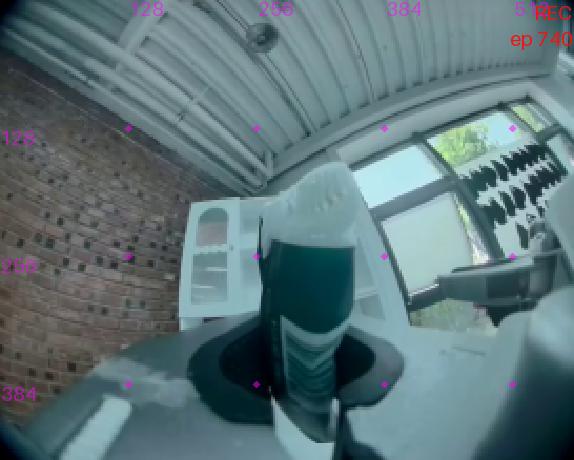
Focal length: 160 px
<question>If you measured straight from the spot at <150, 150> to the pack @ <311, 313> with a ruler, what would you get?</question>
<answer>150.2 centimeters</answer>
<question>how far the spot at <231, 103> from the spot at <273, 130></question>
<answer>50.8 centimeters</answer>
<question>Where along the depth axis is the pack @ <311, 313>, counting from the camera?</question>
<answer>4.9 centimeters</answer>
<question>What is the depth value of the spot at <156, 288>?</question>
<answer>70.6 centimeters</answer>
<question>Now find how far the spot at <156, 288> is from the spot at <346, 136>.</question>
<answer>197.2 centimeters</answer>
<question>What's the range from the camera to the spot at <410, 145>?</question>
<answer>130.9 centimeters</answer>
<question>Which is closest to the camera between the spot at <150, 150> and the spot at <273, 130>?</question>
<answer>the spot at <150, 150></answer>
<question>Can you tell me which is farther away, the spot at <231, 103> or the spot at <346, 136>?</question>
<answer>the spot at <346, 136></answer>
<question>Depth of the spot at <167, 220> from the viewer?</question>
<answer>90.3 centimeters</answer>
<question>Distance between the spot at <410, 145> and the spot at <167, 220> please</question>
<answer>233.8 centimeters</answer>
